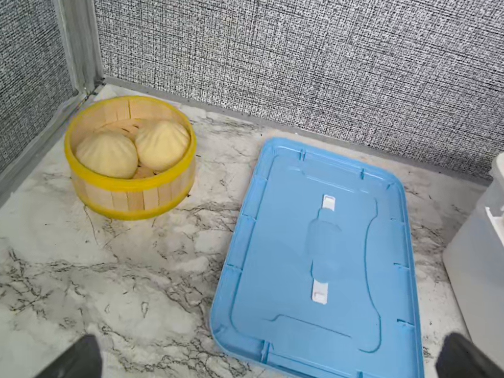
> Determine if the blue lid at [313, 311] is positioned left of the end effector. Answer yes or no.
No
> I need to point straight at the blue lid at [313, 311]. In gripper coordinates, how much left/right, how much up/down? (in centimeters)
Right 5.6 centimeters; down 24.6 centimeters
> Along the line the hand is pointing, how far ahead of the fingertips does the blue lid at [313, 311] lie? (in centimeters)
22.6 centimeters
